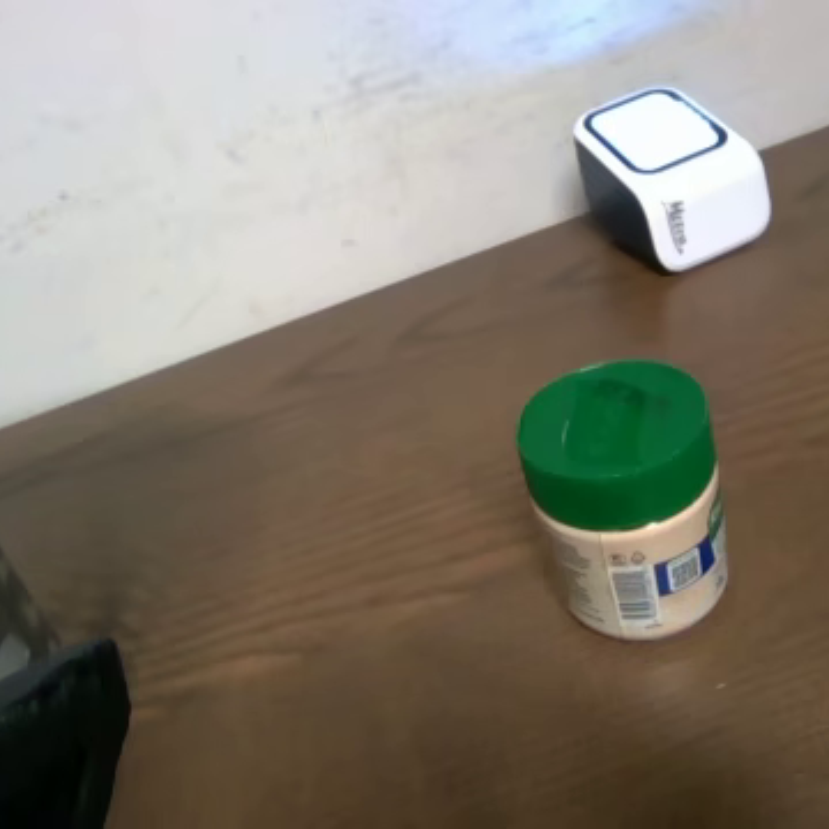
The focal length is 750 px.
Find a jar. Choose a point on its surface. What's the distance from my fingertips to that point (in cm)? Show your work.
Where the fingertips would meet: pixel (467, 680), depth ≈ 9.5 cm
Jar: pixel (615, 440), depth ≈ 24.6 cm
Forward = object depth - fingertip depth = 24.6 - 9.5 = 15.1 cm
Right of the fingertips ≈ 4.7 cm
Down from the fingertips ≈ -2.5 cm
Distance = sqrt(forward^2 + right^2 + down^2) = sqrt(15.1^2 + 4.7^2 + (-2.5)^2) = 16.0 cm
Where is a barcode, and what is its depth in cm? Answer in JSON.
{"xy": [632, 579], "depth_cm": 25.6}
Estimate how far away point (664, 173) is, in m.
0.472
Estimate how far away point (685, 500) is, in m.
0.243
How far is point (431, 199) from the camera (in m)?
0.583
